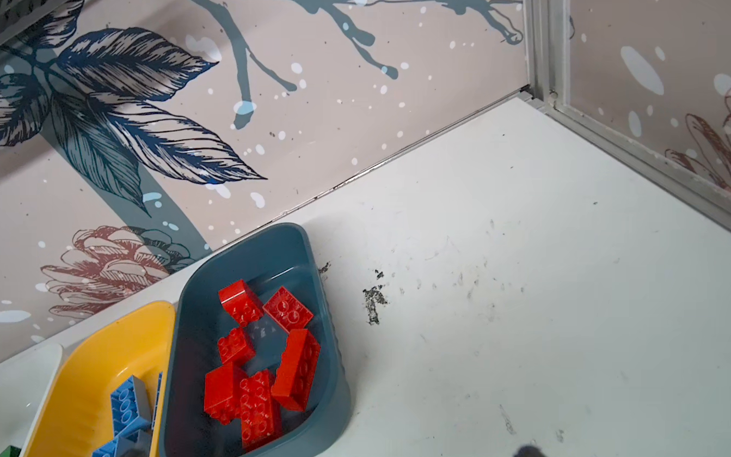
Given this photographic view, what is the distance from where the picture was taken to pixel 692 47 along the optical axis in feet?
1.192

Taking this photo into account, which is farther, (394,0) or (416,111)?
(416,111)

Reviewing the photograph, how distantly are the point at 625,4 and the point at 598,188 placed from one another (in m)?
0.181

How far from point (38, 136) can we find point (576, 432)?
25.89 inches

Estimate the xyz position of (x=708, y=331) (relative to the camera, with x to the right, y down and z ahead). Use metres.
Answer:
(0.234, 0.068, 0.272)

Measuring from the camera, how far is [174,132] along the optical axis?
1.638ft

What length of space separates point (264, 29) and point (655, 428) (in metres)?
0.519

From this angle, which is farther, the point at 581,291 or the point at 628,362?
the point at 581,291

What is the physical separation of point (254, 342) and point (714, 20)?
49.7cm

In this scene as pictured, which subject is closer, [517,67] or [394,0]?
[394,0]

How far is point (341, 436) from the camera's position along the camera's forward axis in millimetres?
299

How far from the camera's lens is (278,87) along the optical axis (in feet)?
1.658

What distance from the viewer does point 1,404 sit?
43.3 cm

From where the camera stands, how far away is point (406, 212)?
465 mm

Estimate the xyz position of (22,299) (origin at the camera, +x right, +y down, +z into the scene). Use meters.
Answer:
(-0.581, 0.111, 0.558)

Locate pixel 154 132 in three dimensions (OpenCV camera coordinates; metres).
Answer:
(-0.294, -0.124, 0.492)

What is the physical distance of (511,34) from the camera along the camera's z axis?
1.779 ft

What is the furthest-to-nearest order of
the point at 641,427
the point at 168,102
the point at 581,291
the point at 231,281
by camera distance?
the point at 168,102
the point at 231,281
the point at 581,291
the point at 641,427

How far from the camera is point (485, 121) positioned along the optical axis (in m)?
0.537

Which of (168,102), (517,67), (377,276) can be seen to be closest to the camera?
(377,276)

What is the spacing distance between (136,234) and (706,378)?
0.667 metres

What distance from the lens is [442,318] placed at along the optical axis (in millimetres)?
346

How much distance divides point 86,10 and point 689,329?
634 mm
